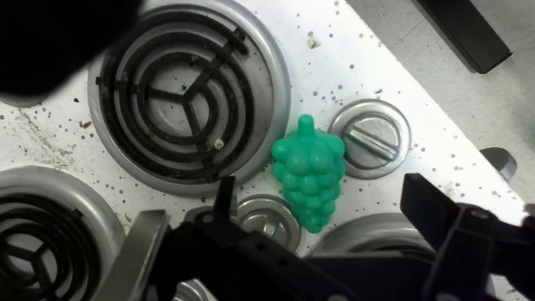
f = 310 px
If a spotlight sweeping sideways lit the knob first and then the burner, which way was it moving, left or right?
Left

If the knob must leave the photo by the nearest side, which way does it travel, left or right?
Right

Poking the burner so it drifts away from the green toy: right or left side, as the camera sees it?
Right

